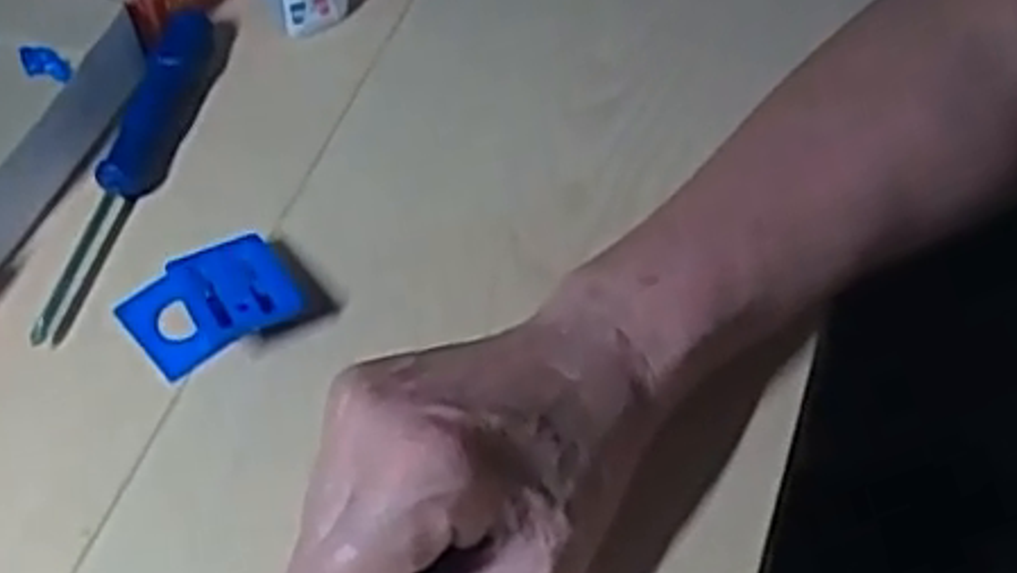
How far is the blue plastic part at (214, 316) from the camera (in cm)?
45.8
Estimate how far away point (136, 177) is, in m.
0.490
